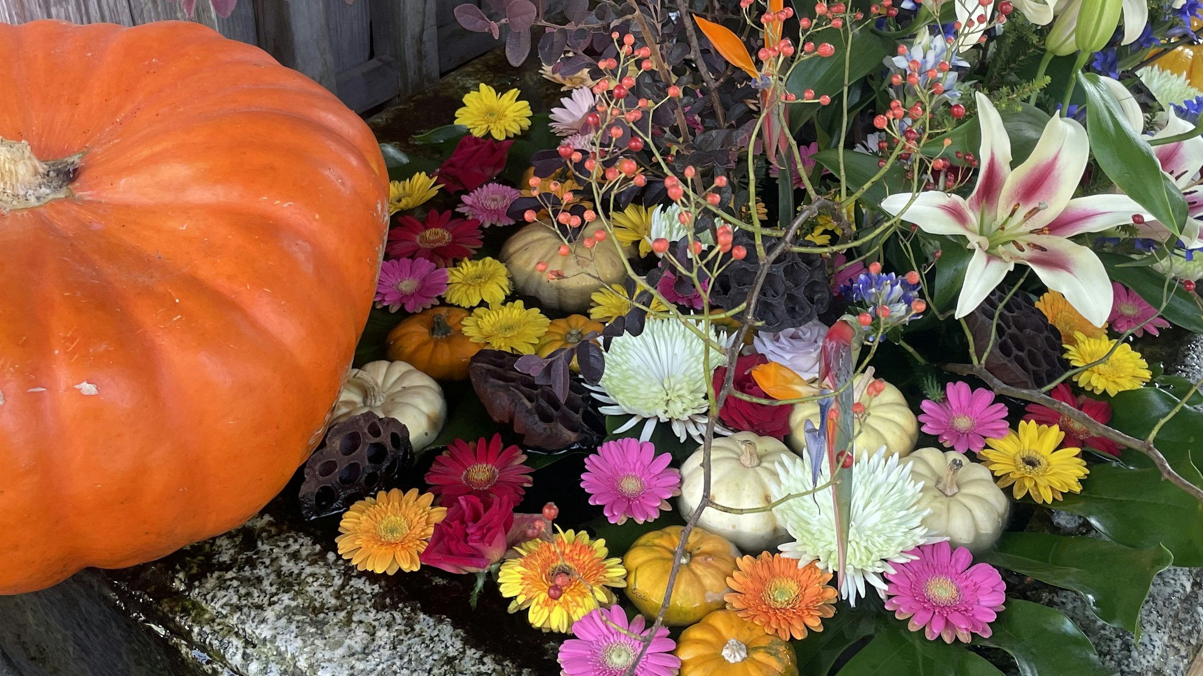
The breadth of the white and pink lily at <1026, 216> is about 139 mm.
Lengthwise, the white mini pumpkin at <868, 415> comes in at around 86 mm.
The distance from the camera to the white mini pumpkin at <868, 415> comes out to 1059 mm.
The camera sees the white and pink lily at <1026, 216> at a depth of 920 mm.
The distance from the camera to the orange mini pumpkin at <735, 669> is 942 mm.
